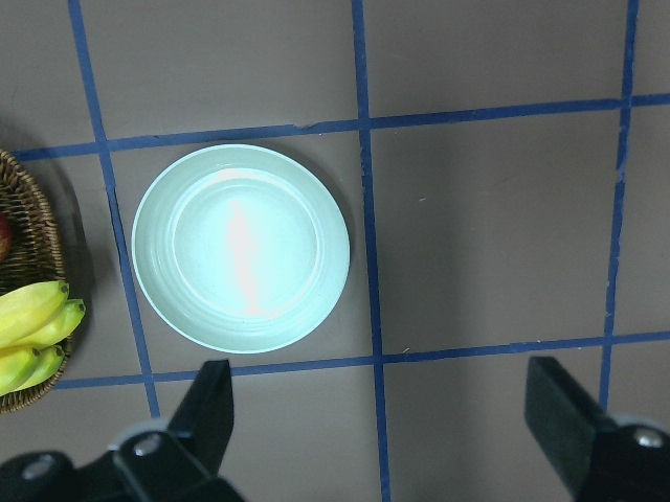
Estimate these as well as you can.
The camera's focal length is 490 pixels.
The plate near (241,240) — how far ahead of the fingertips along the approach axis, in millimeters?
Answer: approx. 304 mm
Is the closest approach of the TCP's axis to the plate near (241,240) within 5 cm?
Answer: no
